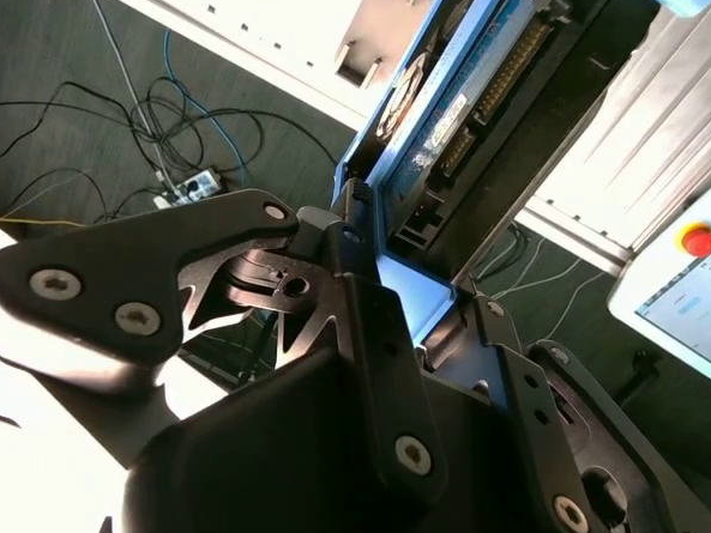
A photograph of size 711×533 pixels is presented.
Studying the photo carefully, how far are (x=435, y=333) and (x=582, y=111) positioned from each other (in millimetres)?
68

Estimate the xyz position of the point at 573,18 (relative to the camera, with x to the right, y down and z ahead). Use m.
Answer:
(0.050, -0.057, 0.108)

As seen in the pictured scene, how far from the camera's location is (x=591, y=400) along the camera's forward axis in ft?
0.364

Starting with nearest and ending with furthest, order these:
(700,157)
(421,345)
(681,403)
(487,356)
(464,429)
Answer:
(464,429)
(487,356)
(421,345)
(700,157)
(681,403)

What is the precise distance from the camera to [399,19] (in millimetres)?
479

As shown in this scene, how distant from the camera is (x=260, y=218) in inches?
4.10

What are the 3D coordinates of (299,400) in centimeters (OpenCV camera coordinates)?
(-0.9, 2.1, 7.5)

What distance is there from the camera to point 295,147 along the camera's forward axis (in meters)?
1.391

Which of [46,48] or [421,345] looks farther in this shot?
[46,48]

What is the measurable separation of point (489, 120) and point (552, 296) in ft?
5.042

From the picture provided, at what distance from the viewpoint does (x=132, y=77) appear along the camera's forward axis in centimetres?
133.5

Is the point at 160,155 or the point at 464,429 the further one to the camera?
the point at 160,155

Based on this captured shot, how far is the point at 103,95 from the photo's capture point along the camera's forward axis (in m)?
1.364

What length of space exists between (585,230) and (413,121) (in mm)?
503

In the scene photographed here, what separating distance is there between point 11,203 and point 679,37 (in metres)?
1.804

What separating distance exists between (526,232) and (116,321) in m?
1.477

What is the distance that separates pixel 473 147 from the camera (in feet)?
0.411

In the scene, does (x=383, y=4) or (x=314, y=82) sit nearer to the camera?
(x=383, y=4)

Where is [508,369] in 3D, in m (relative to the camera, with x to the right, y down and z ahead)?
(0.032, 0.022, 0.101)

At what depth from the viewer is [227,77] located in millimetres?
1312

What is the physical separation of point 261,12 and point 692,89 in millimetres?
457

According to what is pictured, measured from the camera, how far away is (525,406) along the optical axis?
92 millimetres

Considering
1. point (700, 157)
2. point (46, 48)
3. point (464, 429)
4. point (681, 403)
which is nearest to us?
point (464, 429)
